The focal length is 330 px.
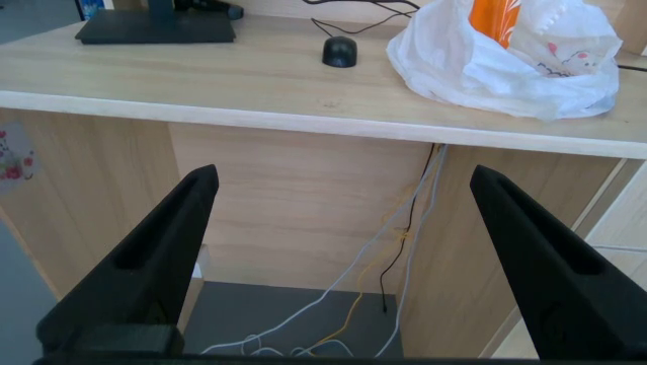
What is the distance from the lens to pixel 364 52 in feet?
1.75

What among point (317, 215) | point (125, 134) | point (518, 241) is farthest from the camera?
point (317, 215)

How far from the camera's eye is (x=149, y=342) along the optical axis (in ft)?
0.20

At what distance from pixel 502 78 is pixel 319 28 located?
1.347 ft

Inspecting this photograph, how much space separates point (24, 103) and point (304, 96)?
0.30 m

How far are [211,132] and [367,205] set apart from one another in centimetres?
47.7

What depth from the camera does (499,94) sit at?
329mm

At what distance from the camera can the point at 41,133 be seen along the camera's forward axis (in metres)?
0.48

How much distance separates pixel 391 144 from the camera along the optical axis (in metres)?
0.85

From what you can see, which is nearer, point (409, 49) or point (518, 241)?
point (518, 241)

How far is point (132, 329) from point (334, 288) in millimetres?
1196

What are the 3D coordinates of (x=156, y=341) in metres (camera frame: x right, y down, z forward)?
(-0.032, 0.030, 0.062)

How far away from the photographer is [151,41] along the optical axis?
1.644 feet

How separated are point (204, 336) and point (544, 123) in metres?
1.11

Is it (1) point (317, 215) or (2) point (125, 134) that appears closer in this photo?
(2) point (125, 134)

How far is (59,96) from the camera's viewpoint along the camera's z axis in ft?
1.14

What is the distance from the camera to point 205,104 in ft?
1.15

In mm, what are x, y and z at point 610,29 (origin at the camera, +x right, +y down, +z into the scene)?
(398, -212, 461)

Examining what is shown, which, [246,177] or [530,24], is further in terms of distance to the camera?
[246,177]

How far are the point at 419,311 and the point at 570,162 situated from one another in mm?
654

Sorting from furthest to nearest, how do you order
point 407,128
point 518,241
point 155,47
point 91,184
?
point 91,184
point 155,47
point 407,128
point 518,241

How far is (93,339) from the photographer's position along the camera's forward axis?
61mm

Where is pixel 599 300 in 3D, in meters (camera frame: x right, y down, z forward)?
(0.062, 0.026, 0.073)
